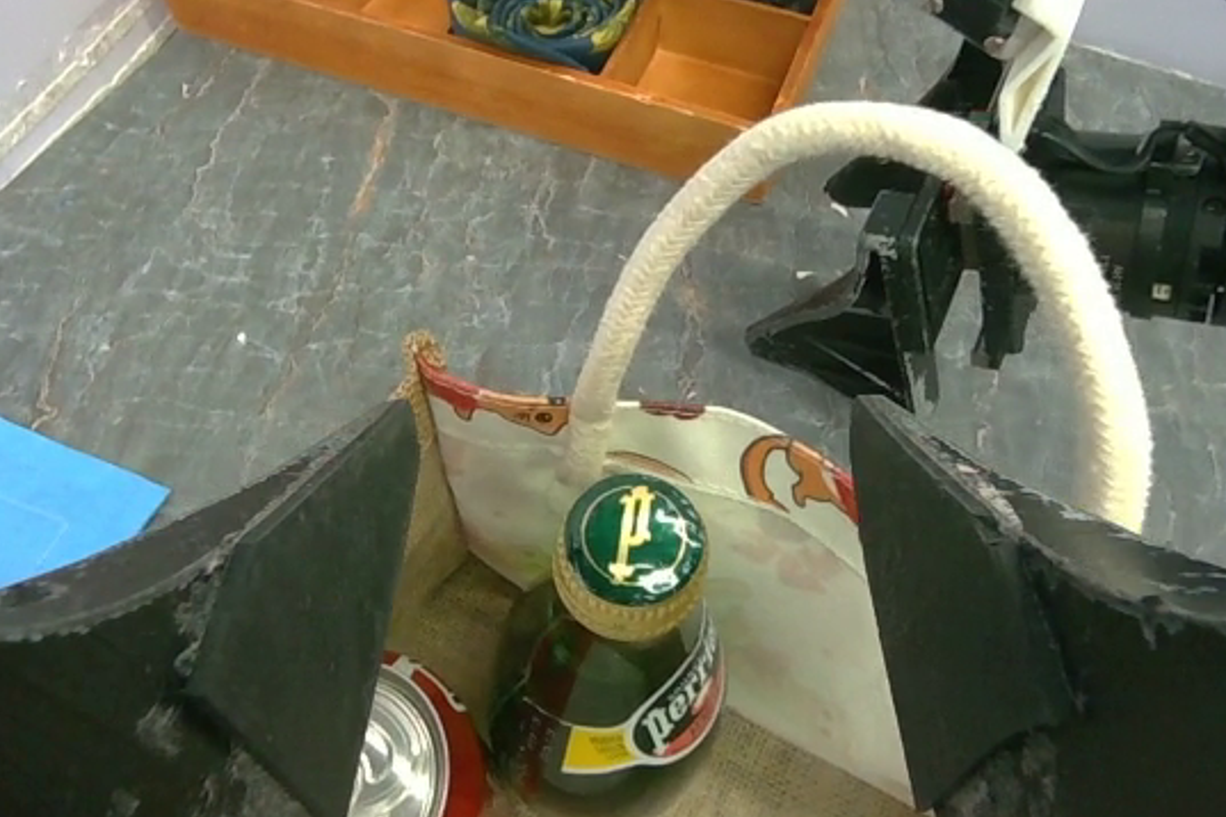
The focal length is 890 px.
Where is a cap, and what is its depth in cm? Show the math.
Location: (633, 542)
Edge pixels: (630, 475), (630, 640)
Size in the image = 640 - 475 = 165 px
True size ≈ 2.9 cm
Distance = focal length * true size / size in the image = 890 * 2.9 / 165 = 15.6 cm
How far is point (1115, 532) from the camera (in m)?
0.090
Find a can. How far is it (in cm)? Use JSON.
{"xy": [425, 795], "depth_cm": 19.7}
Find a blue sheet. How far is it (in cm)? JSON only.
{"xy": [3, 507], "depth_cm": 33.7}
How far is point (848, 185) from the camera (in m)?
0.395
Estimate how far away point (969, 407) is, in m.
0.387
